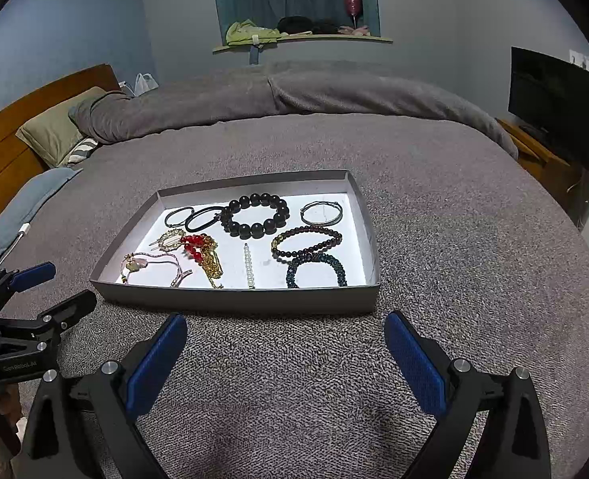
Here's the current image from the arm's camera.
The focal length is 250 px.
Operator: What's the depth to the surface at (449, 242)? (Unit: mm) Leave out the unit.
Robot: 237
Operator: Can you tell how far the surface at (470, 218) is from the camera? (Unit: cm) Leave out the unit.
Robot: 26.1
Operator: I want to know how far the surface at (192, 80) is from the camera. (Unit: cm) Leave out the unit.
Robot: 112.4
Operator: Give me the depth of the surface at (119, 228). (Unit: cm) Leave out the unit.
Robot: 34.5
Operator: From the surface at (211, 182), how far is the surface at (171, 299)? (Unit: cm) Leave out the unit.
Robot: 19.5
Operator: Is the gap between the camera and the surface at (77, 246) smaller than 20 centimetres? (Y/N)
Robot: N
